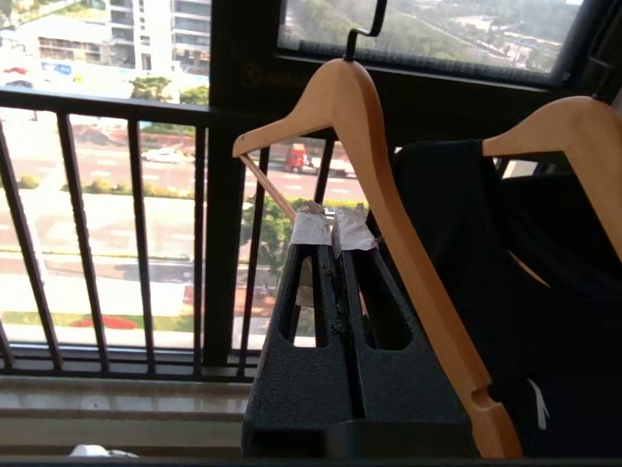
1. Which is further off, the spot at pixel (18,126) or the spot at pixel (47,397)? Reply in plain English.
Between the spot at pixel (47,397) and the spot at pixel (18,126), the one that lies farther from the camera is the spot at pixel (47,397).
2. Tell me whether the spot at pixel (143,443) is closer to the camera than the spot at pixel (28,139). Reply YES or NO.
NO
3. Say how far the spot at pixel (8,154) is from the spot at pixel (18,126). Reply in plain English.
In the real scene, the spot at pixel (8,154) and the spot at pixel (18,126) are separated by 6.6 centimetres, point to point.
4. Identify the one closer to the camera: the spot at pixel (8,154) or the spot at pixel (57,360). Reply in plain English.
Comparing the spot at pixel (8,154) and the spot at pixel (57,360), the smaller distance from the camera belongs to the spot at pixel (8,154).
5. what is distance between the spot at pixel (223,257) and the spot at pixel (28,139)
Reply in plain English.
From the spot at pixel (223,257) to the spot at pixel (28,139) it is 44.3 centimetres.
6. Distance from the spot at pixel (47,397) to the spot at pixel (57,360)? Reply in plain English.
Going straight from the spot at pixel (57,360) to the spot at pixel (47,397) covers 9.4 centimetres.
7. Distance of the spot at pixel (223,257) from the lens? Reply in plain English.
The distance from the camera to the spot at pixel (223,257) is 94.6 centimetres.
